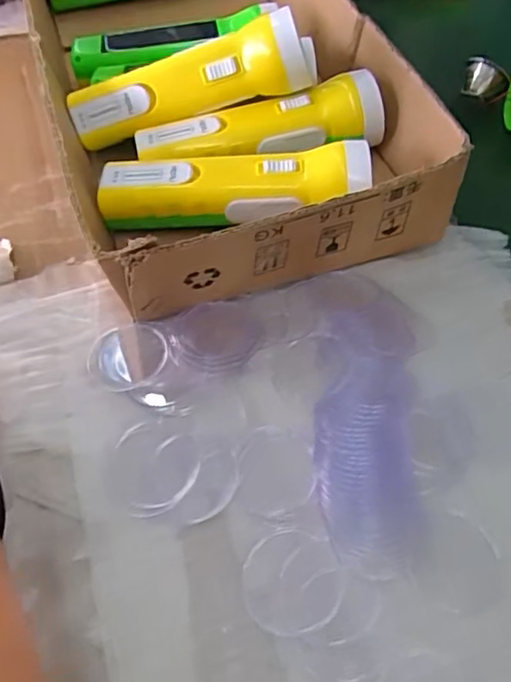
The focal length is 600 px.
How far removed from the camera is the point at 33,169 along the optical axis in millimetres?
429

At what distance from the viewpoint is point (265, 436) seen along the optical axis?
1.030ft

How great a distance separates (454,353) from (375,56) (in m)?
0.220

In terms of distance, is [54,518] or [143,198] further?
[143,198]

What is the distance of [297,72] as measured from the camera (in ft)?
1.324

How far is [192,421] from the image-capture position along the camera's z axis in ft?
1.043

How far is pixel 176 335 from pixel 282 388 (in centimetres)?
6.6

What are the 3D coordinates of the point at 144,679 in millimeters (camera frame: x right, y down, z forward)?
(-44, 136, 258)

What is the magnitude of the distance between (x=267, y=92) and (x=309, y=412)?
0.724 feet

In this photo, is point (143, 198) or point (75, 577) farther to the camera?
point (143, 198)

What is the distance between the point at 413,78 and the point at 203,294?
0.626ft

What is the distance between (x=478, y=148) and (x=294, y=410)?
0.997ft

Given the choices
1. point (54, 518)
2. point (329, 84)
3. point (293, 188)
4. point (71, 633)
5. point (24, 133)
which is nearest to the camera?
point (71, 633)

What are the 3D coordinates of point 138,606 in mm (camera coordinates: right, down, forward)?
(-50, 113, 272)

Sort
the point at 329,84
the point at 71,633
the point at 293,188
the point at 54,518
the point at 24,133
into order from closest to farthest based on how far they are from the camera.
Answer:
the point at 71,633 → the point at 54,518 → the point at 293,188 → the point at 329,84 → the point at 24,133

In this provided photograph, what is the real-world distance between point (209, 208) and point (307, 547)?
0.194 meters

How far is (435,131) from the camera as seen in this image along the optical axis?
14.52 inches

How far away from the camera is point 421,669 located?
0.258 meters

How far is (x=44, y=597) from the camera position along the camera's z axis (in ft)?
0.906

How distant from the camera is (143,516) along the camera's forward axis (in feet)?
0.957

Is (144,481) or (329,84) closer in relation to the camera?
(144,481)

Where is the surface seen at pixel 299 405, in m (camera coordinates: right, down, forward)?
(0.023, 0.033, 0.318)

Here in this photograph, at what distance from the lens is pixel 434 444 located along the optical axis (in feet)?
0.987
